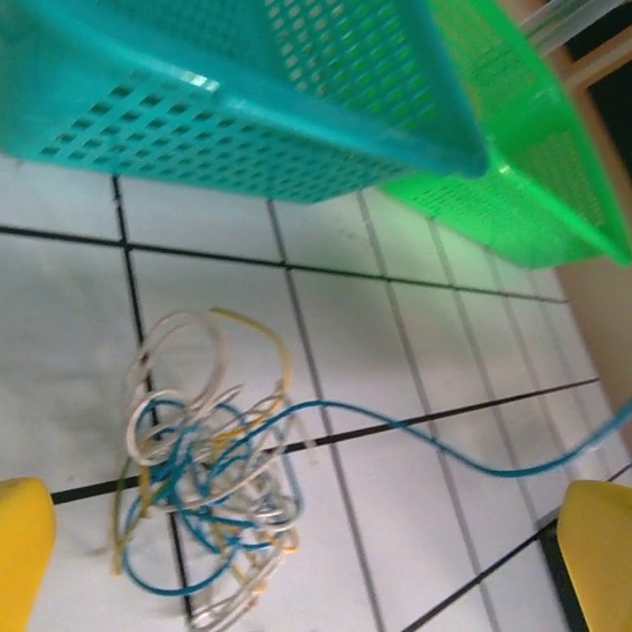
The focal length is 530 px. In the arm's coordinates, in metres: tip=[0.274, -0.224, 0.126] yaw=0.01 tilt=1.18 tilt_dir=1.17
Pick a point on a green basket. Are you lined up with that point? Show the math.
Green basket: at (543, 209)
Going straight down, the gripper lands at: (44, 563)
Offset right in the image ≈ 0.276 m
Offset up in the image ≈ 0.258 m
Image right, in the arm's axes = (cos(yaw), sin(yaw)) = (cos(0.01), sin(0.01)) = (1.000, 0.010)
Image up, in the arm's axes = (-sin(yaw), cos(yaw)) = (-0.010, 1.000)
Move = offset right * image right + offset up * image up = 0.276 * (1.000, 0.010) + 0.258 * (-0.010, 1.000) = (0.273, 0.261) m
Goal = tip + move = (0.274, -0.224) + (0.273, 0.261) = (0.547, 0.037) m
Length of the move = sqrt(0.273^2 + 0.261^2) = 0.378 m
Lined up (within 0.02 m)? 0.378 >= 0.02, so no
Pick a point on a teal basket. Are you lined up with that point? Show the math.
Teal basket: at (283, 93)
Going straight down, the gripper lands at: (44, 563)
Offset right in the image ≈ 0.001 m
Offset up in the image ≈ 0.127 m
Image right, in the arm's axes = (cos(yaw), sin(yaw)) = (cos(0.01), sin(0.01)) = (1.000, 0.010)
Image up, in the arm's axes = (-sin(yaw), cos(yaw)) = (-0.010, 1.000)
Move = offset right * image right + offset up * image up = 0.001 * (1.000, 0.010) + 0.127 * (-0.010, 1.000) = (0.000, 0.127) m
Goal = tip + move = (0.274, -0.224) + (0.000, 0.127) = (0.274, -0.097) m
Length of the move = sqrt(0.000^2 + 0.127^2) = 0.127 m
Lined up (within 0.02 m)? 0.127 >= 0.02, so no
